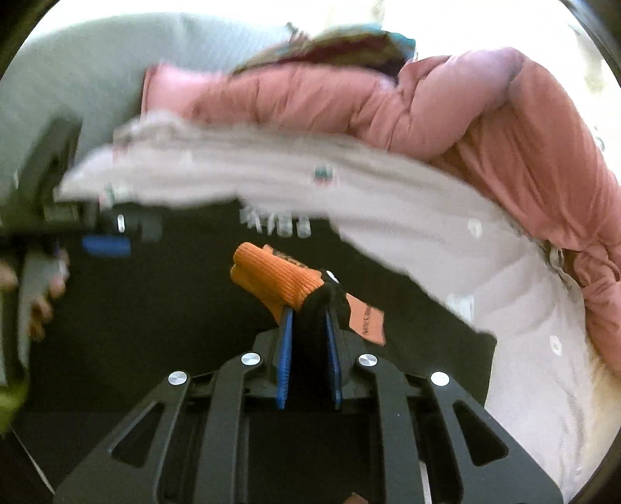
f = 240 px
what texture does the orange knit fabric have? ribbed
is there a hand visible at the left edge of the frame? yes, partly in view
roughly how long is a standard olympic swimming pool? 50 metres
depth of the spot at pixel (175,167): 416 millimeters
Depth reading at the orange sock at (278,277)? 132 millimeters
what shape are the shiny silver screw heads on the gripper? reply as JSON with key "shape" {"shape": "round"}
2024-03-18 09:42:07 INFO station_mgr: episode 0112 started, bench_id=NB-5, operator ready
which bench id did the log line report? NB-5
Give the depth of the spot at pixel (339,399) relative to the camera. 61 millimeters
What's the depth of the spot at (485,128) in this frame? 344 millimeters
